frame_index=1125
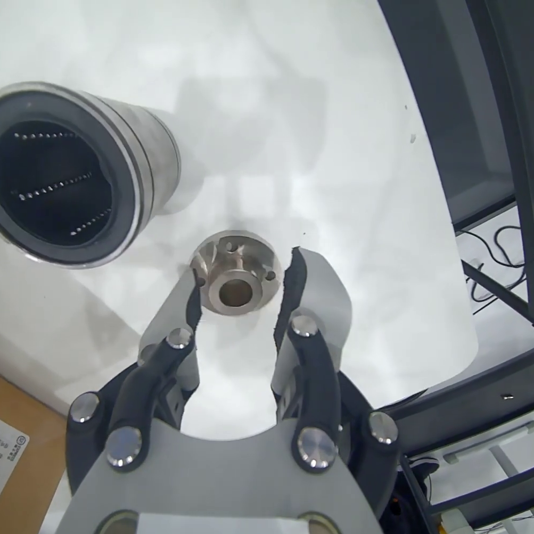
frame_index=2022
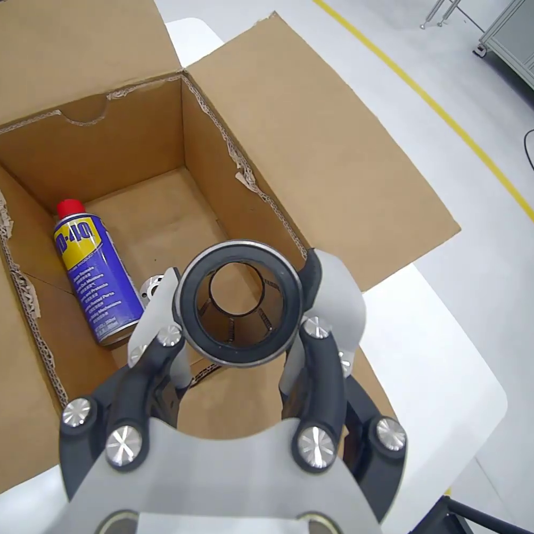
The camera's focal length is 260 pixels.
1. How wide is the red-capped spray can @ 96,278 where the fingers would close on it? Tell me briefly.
Just about 6.1 cm.
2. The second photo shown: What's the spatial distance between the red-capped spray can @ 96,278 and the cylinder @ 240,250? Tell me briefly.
Looks like 24.6 cm.
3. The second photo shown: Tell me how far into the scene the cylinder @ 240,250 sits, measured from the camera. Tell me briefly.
Looks like 10.2 cm.
